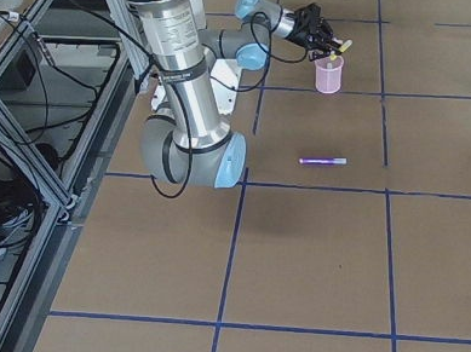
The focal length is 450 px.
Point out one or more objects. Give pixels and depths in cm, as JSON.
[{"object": "purple highlighter pen", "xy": [305, 160], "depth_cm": 129.3}]
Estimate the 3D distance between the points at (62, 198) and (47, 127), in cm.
46.9
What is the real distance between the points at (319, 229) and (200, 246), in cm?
30.9
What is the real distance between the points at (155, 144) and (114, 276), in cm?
38.0
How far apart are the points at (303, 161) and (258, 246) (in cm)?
29.8
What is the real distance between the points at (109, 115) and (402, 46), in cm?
173.5
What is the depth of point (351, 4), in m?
1.773
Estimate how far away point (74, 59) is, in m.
2.701
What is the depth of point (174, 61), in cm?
74.7
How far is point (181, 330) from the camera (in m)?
1.015
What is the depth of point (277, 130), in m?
1.378
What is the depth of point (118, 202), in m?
1.218
